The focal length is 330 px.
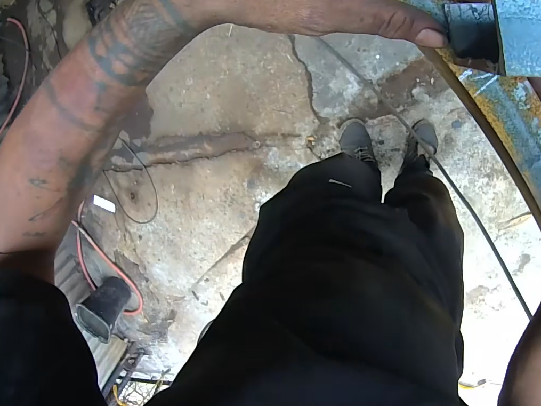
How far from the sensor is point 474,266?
46.40 inches

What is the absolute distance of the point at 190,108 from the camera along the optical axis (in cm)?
120.1

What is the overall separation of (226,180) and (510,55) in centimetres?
124.7

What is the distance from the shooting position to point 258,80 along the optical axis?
1087 mm

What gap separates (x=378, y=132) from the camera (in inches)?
42.25

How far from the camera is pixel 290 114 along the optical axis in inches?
44.17

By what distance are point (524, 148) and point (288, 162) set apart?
1049 millimetres

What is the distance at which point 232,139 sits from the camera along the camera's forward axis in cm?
121.1

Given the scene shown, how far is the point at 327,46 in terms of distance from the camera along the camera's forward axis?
973 mm

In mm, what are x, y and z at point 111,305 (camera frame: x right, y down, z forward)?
(-859, 489, 1524)

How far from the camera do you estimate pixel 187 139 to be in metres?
1.270

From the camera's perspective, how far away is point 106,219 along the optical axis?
1548mm

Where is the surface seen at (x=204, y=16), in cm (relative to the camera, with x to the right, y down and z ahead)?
(-3.4, -8.8, 13.4)

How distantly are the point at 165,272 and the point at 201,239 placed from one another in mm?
324

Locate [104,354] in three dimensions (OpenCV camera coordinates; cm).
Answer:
(-108.8, 87.0, 170.3)
